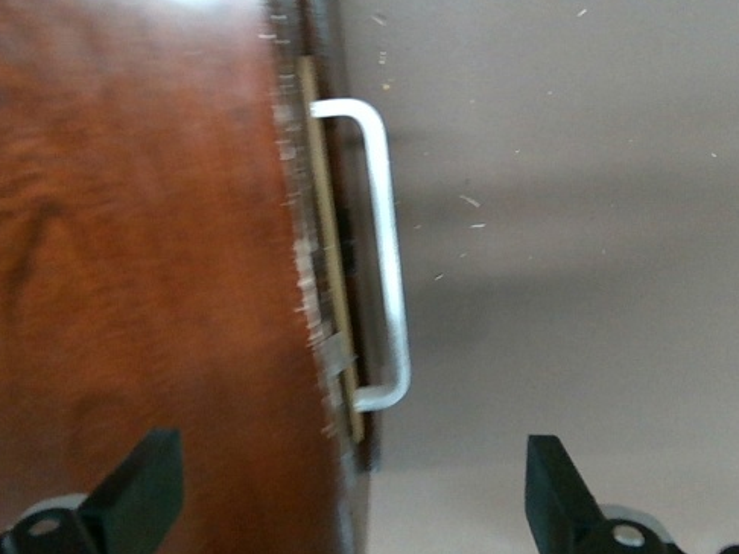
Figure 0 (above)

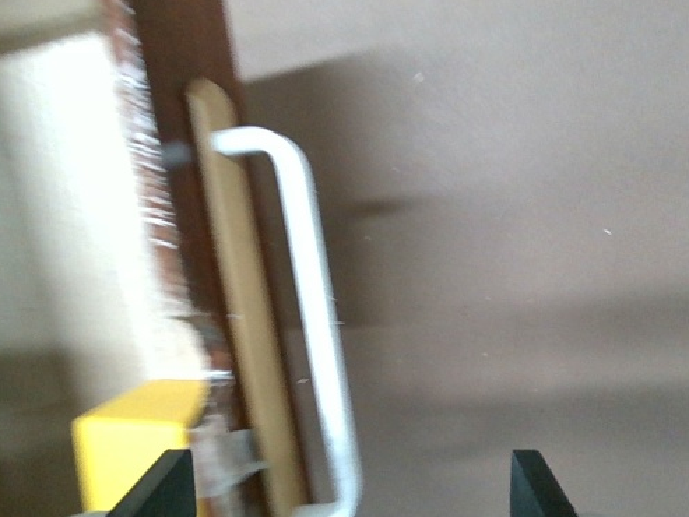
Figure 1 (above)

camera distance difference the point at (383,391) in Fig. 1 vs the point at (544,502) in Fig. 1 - 252 mm
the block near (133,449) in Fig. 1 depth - 217 mm
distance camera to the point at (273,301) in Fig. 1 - 247 mm
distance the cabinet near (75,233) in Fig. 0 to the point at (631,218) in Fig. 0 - 379 mm
